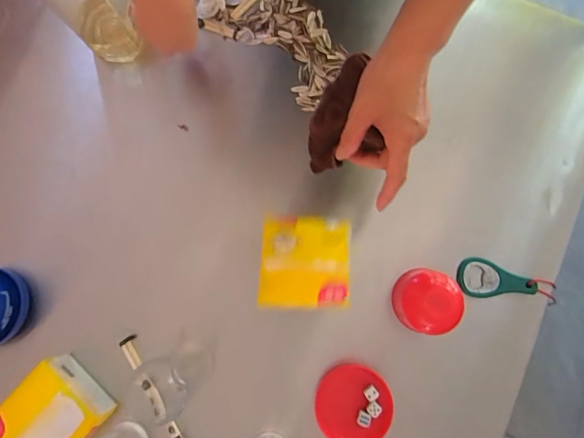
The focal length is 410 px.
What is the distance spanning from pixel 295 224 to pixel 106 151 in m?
0.552

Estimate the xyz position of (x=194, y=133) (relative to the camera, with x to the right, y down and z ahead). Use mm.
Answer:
(-222, -198, 935)

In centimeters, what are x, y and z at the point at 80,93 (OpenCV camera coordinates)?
(-40.8, -24.5, 79.8)

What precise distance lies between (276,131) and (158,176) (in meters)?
0.284

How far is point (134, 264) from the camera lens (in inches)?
32.69

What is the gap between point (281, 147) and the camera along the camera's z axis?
97.1 cm

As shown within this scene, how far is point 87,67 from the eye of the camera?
794mm

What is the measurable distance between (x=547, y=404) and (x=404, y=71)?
890 mm

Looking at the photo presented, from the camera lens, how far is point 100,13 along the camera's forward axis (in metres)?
0.519

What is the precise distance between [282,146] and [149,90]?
12.38 inches

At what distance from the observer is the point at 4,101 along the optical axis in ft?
2.229

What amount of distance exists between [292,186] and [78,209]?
0.442 metres

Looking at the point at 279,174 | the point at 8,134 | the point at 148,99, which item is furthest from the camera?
the point at 279,174

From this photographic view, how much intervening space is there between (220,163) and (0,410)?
612mm

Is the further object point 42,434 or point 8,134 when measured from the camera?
point 8,134

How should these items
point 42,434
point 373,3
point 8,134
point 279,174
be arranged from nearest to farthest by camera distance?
1. point 42,434
2. point 373,3
3. point 8,134
4. point 279,174

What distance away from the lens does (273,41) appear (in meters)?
0.534

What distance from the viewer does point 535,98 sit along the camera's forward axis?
0.879 m

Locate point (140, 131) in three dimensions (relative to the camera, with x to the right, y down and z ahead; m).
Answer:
(-0.321, -0.188, 0.875)

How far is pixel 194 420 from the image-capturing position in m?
0.509

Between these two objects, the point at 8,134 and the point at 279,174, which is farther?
the point at 279,174

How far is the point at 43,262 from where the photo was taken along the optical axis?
28.06 inches

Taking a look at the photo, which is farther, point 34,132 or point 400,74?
point 34,132
